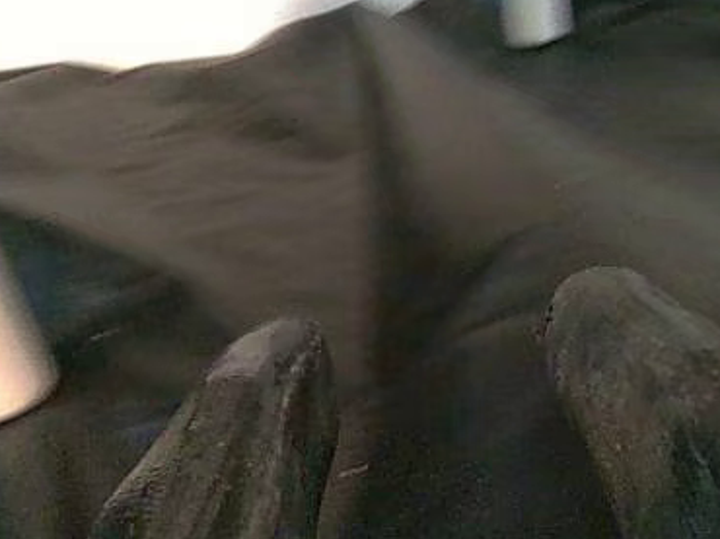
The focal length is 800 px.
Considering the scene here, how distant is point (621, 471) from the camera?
86 mm

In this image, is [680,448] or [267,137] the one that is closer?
[680,448]

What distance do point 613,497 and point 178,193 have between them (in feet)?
0.831

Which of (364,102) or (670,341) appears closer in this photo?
(670,341)

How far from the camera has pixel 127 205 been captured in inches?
12.48

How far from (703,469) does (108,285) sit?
0.230 m

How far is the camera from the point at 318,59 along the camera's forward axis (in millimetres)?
405

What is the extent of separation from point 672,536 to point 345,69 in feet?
1.106

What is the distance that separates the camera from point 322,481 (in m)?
0.099

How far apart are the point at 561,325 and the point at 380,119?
0.247m

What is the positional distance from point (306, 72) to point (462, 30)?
97 millimetres

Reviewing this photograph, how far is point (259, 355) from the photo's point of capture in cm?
8.5

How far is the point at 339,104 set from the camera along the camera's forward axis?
1.161ft

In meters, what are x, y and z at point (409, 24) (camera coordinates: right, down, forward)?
(0.027, -0.136, 0.434)

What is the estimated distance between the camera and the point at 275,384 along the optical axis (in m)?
0.080

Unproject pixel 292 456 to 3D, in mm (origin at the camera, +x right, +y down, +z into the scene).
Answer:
(-7, 19, 80)

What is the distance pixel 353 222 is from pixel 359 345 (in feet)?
0.207

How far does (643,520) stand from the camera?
8.1 cm

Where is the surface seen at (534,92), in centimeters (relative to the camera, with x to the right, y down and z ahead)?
(7.7, -7.8, 34.5)

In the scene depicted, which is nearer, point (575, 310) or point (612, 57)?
point (575, 310)

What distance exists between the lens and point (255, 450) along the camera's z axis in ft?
0.236
